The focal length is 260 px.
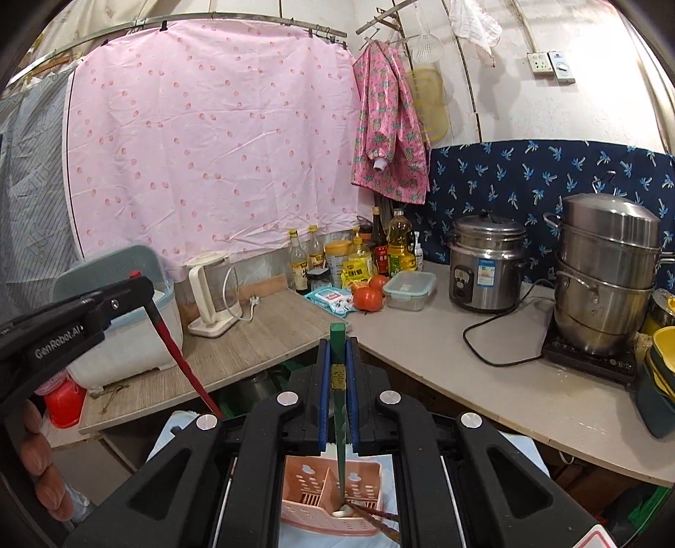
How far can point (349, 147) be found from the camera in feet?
3.407

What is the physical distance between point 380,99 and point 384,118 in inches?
3.78

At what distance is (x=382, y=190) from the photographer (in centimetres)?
103.7

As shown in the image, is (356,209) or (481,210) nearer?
(481,210)

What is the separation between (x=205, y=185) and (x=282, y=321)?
0.510 meters

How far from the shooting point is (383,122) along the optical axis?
0.854 m

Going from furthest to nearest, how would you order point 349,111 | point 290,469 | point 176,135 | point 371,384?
1. point 349,111
2. point 176,135
3. point 290,469
4. point 371,384

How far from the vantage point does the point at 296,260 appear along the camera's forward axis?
1001 mm

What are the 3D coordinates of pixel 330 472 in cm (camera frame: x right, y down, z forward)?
(-1.0, 22.3, 25.0)

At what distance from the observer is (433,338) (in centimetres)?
63.5

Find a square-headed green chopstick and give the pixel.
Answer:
(339, 421)

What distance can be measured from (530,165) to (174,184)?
115.4 cm

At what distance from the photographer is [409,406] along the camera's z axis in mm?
68

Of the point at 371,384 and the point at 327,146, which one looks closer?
the point at 371,384

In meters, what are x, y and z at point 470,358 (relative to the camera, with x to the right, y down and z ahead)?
(0.302, 0.173, 0.532)

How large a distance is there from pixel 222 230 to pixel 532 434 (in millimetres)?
995

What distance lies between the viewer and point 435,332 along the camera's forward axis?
659mm

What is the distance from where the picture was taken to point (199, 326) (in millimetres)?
726
